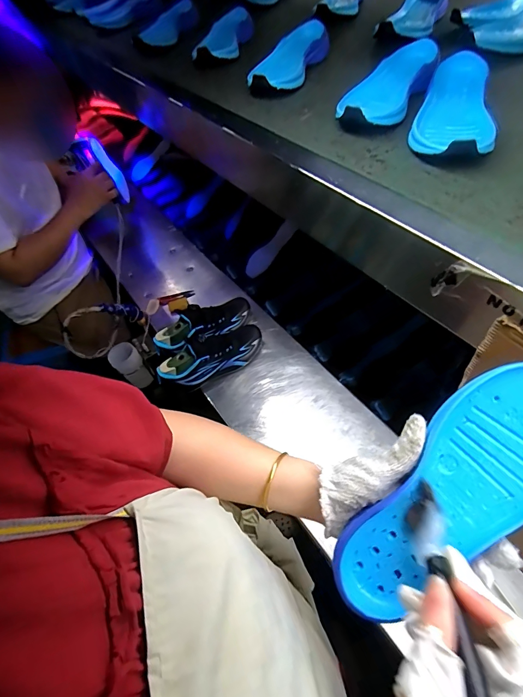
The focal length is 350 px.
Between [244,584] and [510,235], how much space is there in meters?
0.383

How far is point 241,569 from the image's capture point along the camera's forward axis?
23.4 cm

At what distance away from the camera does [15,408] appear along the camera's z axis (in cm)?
21.6

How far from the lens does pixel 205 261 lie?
103.8 centimetres

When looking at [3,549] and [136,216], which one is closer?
[3,549]

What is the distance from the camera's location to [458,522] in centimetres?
28.2

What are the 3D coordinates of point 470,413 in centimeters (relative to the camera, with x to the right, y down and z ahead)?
(17.2, 5.3, 29.0)

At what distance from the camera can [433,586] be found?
0.747ft

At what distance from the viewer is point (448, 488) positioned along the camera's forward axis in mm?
290

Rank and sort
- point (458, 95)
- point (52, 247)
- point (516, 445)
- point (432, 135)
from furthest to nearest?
1. point (52, 247)
2. point (458, 95)
3. point (432, 135)
4. point (516, 445)

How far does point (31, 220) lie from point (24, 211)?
0.029 m

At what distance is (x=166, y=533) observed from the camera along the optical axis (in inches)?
8.66

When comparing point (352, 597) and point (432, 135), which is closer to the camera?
point (352, 597)

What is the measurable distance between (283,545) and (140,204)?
1.153 m

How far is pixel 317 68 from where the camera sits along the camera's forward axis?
66.7cm

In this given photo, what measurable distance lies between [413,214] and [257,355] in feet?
1.589

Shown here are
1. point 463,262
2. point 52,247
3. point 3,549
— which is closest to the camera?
point 3,549

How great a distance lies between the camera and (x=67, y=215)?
951 mm

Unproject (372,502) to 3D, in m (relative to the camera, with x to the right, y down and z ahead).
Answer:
(0.096, 0.134, 0.306)

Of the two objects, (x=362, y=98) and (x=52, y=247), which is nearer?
(x=362, y=98)

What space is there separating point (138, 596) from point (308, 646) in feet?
0.526

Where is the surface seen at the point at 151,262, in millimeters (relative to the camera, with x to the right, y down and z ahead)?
(-325, -256, 1043)

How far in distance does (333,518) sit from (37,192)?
120.5 cm
